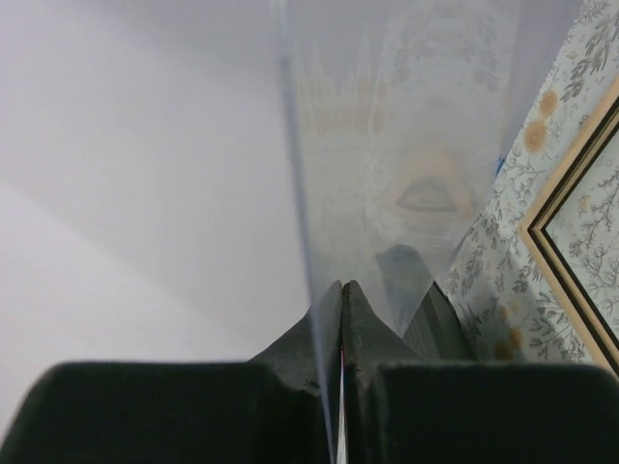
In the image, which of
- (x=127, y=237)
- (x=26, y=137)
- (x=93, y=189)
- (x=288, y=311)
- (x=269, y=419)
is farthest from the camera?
(x=288, y=311)

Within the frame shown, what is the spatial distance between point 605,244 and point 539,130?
0.162m

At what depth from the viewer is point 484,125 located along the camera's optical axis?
50.2cm

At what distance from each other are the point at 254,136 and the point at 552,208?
345mm

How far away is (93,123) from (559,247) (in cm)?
52.3

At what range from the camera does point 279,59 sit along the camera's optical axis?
1.374 ft

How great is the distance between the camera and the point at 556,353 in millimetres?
445

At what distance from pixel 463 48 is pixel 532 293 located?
29.5 cm

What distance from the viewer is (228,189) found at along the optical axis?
52.7 centimetres

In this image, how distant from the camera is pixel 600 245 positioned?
1.268 ft

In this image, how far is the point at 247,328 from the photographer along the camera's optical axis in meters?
0.725

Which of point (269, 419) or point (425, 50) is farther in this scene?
point (425, 50)

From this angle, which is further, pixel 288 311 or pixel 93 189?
pixel 288 311

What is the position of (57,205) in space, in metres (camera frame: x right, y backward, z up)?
(-0.303, -0.529, 0.032)

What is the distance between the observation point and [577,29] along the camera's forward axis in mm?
411

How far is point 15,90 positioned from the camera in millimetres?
437

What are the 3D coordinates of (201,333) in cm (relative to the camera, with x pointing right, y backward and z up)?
(-18.1, -72.3, -17.3)

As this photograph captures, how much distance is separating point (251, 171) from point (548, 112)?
0.353m

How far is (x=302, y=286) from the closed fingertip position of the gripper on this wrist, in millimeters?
521

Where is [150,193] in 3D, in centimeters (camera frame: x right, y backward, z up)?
(-19.2, -52.5, 4.6)

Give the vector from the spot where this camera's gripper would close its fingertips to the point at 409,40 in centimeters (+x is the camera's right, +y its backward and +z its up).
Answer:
(8.5, -25.0, 20.6)

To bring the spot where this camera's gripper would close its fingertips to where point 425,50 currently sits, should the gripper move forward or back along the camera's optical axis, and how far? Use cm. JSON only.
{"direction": "forward", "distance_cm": 26.1}

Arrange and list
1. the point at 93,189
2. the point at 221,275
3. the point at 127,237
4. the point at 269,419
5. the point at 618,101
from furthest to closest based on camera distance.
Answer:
the point at 221,275 → the point at 127,237 → the point at 93,189 → the point at 618,101 → the point at 269,419

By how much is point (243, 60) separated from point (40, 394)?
43.0cm

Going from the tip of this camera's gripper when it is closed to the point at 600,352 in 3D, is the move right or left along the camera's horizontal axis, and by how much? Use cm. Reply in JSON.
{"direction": "right", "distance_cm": 26.7}

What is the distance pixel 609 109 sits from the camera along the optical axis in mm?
362

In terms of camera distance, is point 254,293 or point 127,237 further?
point 254,293
